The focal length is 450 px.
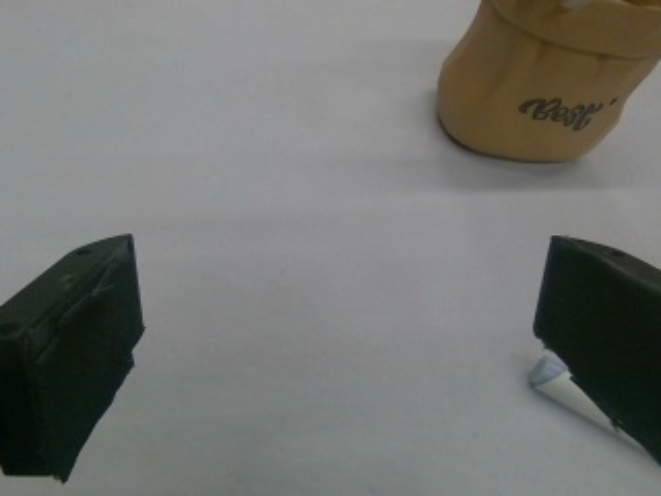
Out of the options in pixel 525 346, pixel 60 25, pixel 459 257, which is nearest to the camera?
pixel 525 346

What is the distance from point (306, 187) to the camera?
201 millimetres

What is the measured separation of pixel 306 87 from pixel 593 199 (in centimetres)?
15.6

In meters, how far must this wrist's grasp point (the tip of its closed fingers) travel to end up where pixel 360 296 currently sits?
0.06

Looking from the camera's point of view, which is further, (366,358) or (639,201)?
(639,201)

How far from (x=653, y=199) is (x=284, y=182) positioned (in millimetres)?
183

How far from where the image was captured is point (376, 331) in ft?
0.53

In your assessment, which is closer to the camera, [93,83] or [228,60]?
[93,83]

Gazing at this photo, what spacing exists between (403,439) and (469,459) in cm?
2.1

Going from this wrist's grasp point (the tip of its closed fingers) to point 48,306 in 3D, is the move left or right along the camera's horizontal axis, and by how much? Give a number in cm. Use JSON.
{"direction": "left", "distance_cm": 4.2}

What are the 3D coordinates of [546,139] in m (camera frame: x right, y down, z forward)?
(0.099, -0.050, 0.216)

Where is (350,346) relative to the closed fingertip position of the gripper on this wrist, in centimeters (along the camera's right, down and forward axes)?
(0.7, 3.2, 4.5)

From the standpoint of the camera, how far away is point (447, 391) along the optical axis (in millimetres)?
153

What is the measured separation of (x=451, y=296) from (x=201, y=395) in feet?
0.33

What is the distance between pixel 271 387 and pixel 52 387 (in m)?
0.09

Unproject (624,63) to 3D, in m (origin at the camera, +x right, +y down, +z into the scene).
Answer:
(0.117, -0.074, 0.188)

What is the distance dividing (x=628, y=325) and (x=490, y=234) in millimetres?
123

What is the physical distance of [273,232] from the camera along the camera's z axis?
183mm

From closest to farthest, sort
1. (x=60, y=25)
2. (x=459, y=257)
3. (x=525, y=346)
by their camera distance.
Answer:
(x=525, y=346) < (x=459, y=257) < (x=60, y=25)

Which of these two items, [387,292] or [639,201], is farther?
[639,201]

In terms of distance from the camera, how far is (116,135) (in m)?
0.20

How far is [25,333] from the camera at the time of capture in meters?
0.06

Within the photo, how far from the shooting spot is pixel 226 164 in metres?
0.20

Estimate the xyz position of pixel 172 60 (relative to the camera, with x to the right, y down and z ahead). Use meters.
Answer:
(-0.090, -0.106, 0.247)

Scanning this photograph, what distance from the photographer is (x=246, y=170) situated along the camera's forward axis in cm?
20.2

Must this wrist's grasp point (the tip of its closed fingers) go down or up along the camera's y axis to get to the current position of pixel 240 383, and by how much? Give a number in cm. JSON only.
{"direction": "down", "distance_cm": 4.2}

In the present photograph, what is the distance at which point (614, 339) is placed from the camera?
8.3 centimetres
